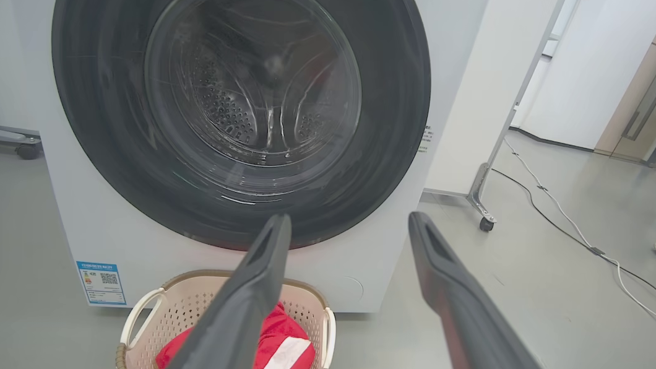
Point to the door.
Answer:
[245, 94]

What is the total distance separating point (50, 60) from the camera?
361 millimetres

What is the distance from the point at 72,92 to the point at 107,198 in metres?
0.157

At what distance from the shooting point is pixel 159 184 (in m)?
0.449

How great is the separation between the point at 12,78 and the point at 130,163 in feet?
2.670

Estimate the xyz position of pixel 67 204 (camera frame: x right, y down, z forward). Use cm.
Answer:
(-37.9, 2.9, 44.8)

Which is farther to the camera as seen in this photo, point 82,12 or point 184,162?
point 184,162

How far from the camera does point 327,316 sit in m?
0.480

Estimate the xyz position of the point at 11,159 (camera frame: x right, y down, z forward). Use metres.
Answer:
(-0.950, -0.076, 0.915)

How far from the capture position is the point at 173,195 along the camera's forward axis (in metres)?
0.458

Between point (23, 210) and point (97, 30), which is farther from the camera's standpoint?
point (23, 210)

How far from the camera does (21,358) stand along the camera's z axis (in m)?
0.479

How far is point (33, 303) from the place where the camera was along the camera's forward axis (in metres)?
0.565

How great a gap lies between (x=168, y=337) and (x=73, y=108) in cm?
35.6

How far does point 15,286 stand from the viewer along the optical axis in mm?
583

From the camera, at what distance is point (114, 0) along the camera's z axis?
0.337 meters

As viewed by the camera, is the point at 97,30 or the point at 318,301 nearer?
the point at 97,30

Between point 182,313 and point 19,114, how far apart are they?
90.3cm
